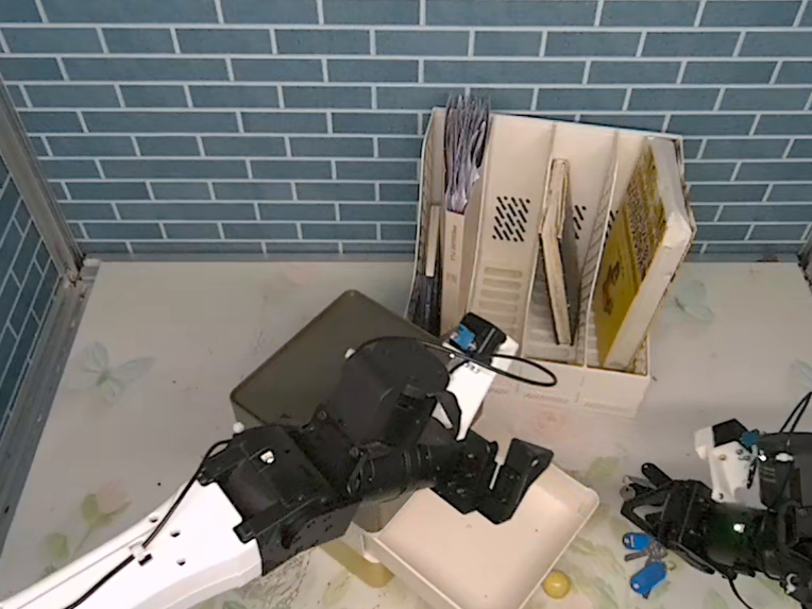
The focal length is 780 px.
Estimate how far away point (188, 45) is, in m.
0.989
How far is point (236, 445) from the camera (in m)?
0.512
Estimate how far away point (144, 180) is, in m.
1.163
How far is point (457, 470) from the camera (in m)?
0.618
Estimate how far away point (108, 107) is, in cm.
105.6
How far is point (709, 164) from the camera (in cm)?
113.1
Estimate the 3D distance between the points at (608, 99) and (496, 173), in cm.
17.7
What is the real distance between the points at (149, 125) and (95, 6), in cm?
17.5
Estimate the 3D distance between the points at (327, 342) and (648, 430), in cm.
45.3
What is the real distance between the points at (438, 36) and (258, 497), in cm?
69.4
